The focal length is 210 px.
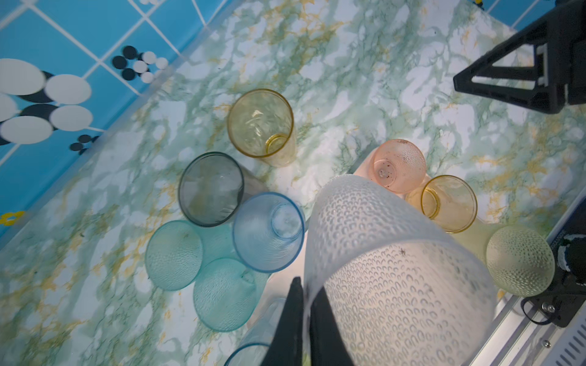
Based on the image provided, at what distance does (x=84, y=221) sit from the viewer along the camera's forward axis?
39.3cm

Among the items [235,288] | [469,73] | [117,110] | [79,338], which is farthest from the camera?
[117,110]

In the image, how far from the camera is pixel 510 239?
0.251 metres

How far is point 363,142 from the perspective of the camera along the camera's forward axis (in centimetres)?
38.0

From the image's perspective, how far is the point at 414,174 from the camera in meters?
0.307

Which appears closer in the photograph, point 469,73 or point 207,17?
point 469,73

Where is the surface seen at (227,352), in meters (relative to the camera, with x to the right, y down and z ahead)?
(-0.131, 0.286, 0.343)

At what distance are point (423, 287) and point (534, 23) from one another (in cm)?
19.2

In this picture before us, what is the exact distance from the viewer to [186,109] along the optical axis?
414mm

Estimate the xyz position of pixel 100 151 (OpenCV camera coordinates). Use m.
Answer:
(-0.415, -0.034, 0.412)

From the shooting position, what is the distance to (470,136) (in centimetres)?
36.8

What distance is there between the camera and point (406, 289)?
0.115m

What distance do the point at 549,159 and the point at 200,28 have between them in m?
0.721

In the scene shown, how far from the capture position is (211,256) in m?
0.268

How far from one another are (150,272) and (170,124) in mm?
269

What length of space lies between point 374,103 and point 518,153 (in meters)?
0.260

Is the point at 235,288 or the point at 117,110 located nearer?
the point at 235,288
